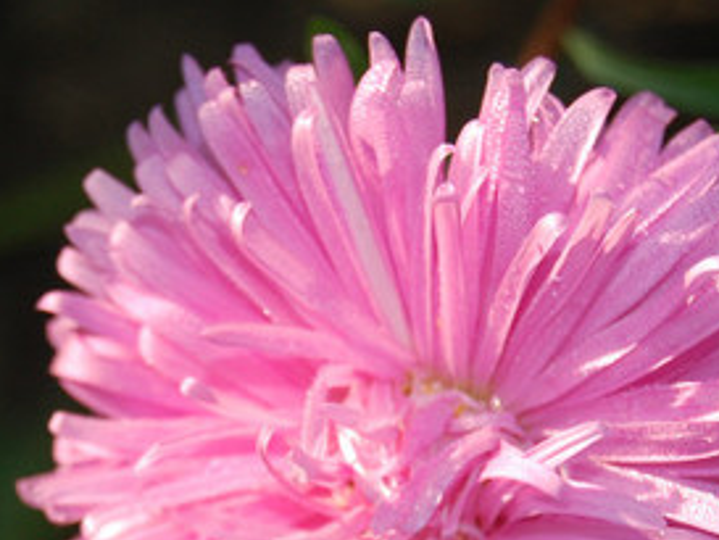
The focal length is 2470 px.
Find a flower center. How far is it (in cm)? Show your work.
Location: (399, 464)
Opposite edges: (262, 438), (557, 478)
Apparent size = sqrt((557 - 262)**2 + (478 - 438)**2) = 298 px
Real size ~ 2.5 cm
Depth = focal length * real size / apparent size = 2470 * 2.5 / 298 = 20.7 cm
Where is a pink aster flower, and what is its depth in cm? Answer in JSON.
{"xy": [449, 464], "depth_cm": 20.2}
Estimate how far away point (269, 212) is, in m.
0.202
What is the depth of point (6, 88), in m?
0.366
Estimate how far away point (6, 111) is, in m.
0.365
